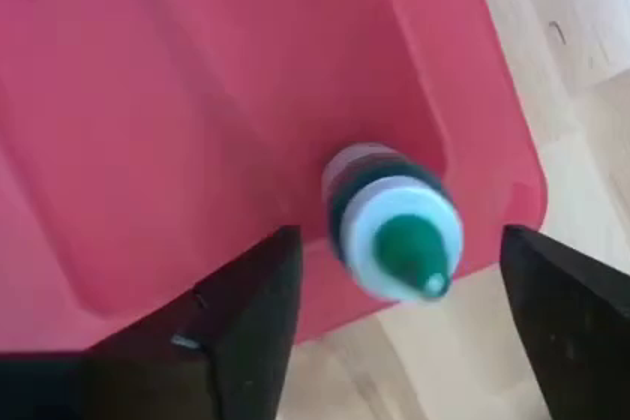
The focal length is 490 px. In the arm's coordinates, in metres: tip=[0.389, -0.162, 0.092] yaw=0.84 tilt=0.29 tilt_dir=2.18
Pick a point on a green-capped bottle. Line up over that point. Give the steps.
Green-capped bottle: pixel (392, 234)
Spot straight below the gripper: (413, 253)
Gap right in the picture: about -0.005 m
Gap up in the picture: about 0.004 m
Picture right, in the arm's axes = (cos(yaw), sin(yaw)) = (cos(0.84), sin(0.84)) = (0.667, 0.745)
Picture up, in the arm's axes = (-sin(yaw), cos(yaw)) = (-0.745, 0.667)
Move = gap right * picture right + gap up * picture up = -0.005 * (0.667, 0.745) + 0.004 * (-0.745, 0.667) = (-0.006, -0.001) m
New position = tip + move = (0.389, -0.162) + (-0.006, -0.001) = (0.383, -0.163) m
Length of the move = sqrt((-0.006)^2 + (-0.001)^2) = 0.006 m
Lined up already (within 0.02 m)? 0.006 < 0.02, so yes
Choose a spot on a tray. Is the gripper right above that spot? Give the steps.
Tray: pixel (114, 96)
Spot straight below the gripper: (413, 253)
Gap right in the picture: about -0.105 m
Gap up in the picture: about 0.041 m
Picture right, in the arm's axes = (cos(yaw), sin(yaw)) = (cos(0.84), sin(0.84)) = (0.667, 0.745)
Picture up, in the arm's axes = (-sin(yaw), cos(yaw)) = (-0.745, 0.667)
Move = gap right * picture right + gap up * picture up = -0.105 * (0.667, 0.745) + 0.041 * (-0.745, 0.667) = (-0.101, -0.051) m
New position = tip + move = (0.389, -0.162) + (-0.101, -0.051) = (0.288, -0.213) m
Length of the move = sqrt((-0.101)^2 + (-0.051)^2) = 0.113 m
Lined up (within 0.02 m)? 0.113 >= 0.02, so no
